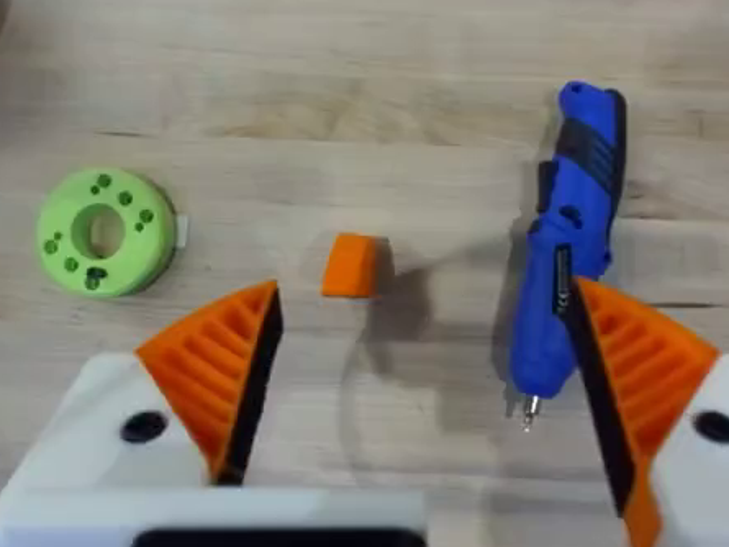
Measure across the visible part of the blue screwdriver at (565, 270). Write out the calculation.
True size ≈ 20.0 cm
Endpoints: (545, 398), (595, 87)
Size in the image = √((595 - 545)² + (398 - 87)²) = 315 px
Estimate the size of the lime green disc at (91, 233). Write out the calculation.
True size ≈ 9.2 cm
Endpoints: (36, 233), (174, 233)
Size in the image = 174 - 36 = 138 px
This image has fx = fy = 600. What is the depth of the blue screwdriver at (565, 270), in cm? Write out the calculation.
Distance = focal length × true size / size in the image = 600 × 20.0 / 315 = 38.1 cm
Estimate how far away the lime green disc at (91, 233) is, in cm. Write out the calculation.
Distance = focal length × true size / size in the image = 600 × 9.2 / 138 = 40.0 cm
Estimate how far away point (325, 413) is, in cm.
41.4
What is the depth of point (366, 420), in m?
0.412
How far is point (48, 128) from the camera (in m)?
0.431
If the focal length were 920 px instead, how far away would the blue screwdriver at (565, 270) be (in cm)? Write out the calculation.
Distance = focal length × true size / size in the image = 920 × 20.0 / 315 = 58.4 cm
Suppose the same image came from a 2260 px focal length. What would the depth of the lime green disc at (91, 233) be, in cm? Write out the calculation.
Distance = focal length × true size / size in the image = 2260 × 9.2 / 138 = 150.7 cm
